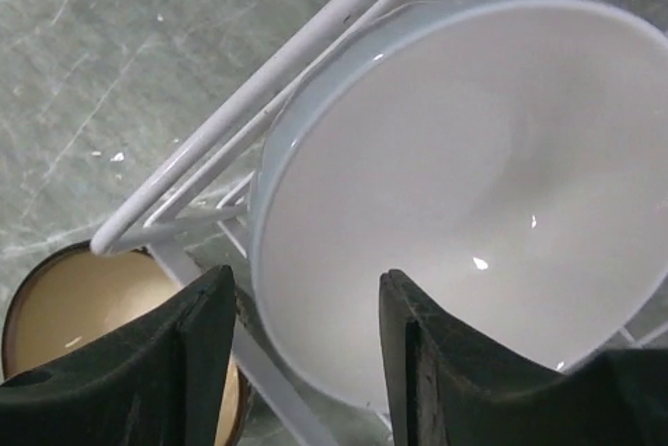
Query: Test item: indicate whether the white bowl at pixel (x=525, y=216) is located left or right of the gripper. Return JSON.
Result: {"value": "right"}
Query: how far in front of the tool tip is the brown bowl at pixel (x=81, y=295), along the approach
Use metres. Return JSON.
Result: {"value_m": 0.048}
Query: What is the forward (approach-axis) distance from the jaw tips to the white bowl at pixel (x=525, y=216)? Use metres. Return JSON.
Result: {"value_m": 0.021}
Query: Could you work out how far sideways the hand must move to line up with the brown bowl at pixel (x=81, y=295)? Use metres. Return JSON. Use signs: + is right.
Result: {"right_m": -0.111}
